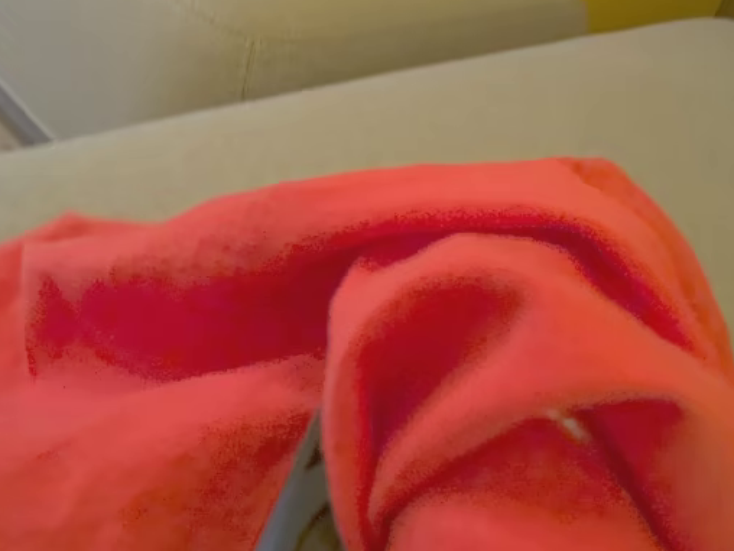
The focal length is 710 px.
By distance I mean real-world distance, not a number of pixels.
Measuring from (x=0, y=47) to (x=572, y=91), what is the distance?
668 millimetres

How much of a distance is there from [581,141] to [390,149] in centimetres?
13.5

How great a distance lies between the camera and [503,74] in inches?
19.69

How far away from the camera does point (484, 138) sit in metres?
0.424

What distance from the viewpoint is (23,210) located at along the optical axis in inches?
12.03

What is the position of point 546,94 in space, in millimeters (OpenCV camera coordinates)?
(126, -127, 491)

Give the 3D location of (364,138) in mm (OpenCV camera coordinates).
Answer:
(-1, -78, 401)

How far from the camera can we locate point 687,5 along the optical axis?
2.958ft

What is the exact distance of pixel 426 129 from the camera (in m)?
0.417

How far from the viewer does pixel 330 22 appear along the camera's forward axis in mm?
573

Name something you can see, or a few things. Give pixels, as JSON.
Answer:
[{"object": "red garment", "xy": [163, 443]}]

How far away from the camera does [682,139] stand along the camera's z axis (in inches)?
18.73

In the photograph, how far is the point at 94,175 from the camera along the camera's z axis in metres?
0.333
